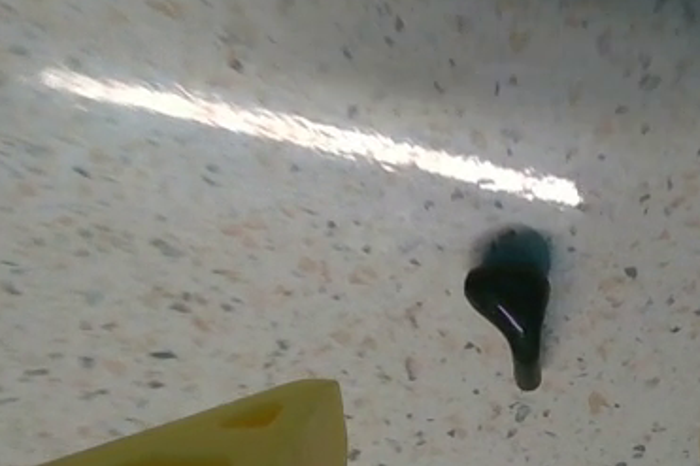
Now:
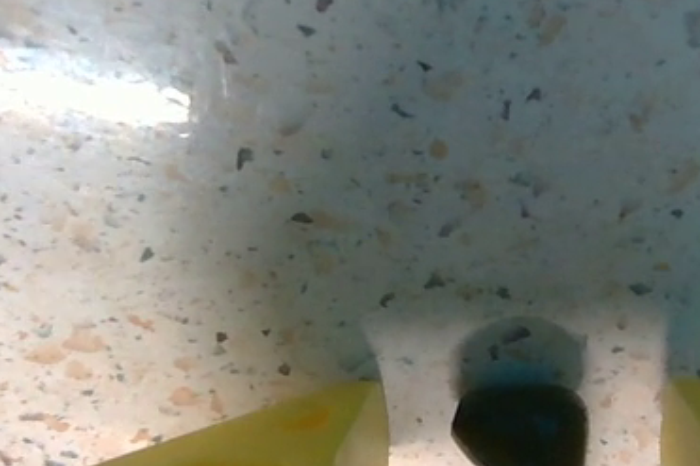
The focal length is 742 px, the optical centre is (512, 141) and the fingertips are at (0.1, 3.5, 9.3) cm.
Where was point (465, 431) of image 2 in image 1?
[475, 302]
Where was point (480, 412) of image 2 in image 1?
[481, 288]
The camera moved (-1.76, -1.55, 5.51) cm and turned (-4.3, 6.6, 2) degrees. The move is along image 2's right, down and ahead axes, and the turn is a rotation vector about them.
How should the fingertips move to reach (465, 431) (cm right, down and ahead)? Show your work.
In image 1: (475, 302)
Lens distortion: small
Without the rotation = (475, 302) rotated by (4.3, -6.6, -2) degrees = (394, 249)
Disparity in y = 249 - 431 = -182 px
Pixels from centre = 249 - 141 = 108 px
Depth = (focal length × move down - pixels from centre × move ahead) / disparity = (742 × (-1.55) - 108 × 5.51) / (-182) = (-1150.1 - 595.08) / (-182) = -1745.18 / (-182) = 9.6 cm
Right of the camera = (x - centre x) × depth / focal length = (465 - 512) × 9.6 / 742 = -0.6 cm
Down from the camera = (y - centre y) × depth / focal length = (431 - 141) × 9.6 / 742 = 3.8 cm
From the fingertips = (right, down, depth) - fingertips = (-0.6, 3.8, 9.6) - (0.1, 3.5, 9.3) = (-0.7, 0.3, 0.3) cm
Would the fingertips close on that exact spot? yes
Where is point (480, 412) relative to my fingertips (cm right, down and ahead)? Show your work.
In image 1: (481, 288)
Lens distortion: small
Without the rotation = (481, 288) rotated by (4.3, -6.6, -2) degrees = (400, 235)
Disparity in y = 235 - 412 = -177 px
Pixels from centre = 235 - 141 = 94 px
Depth = (focal length × move down - pixels from centre × move ahead) / disparity = (742 × (-1.55) - 94 × 5.51) / (-177) = (-1150.1 - 517.94) / (-177) = -1668.04 / (-177) = 9.4 cm
Right of the camera = (x - centre x) × depth / focal length = (480 - 512) × 9.4 / 742 = -0.4 cm
Down from the camera = (y - centre y) × depth / focal length = (412 - 141) × 9.4 / 742 = 3.4 cm
From the fingertips = (right, down, depth) - fingertips = (-0.4, 3.4, 9.4) - (0.1, 3.5, 9.3) = (-0.5, -0.1, 0.1) cm
Would the fingertips close on that exact spot? yes
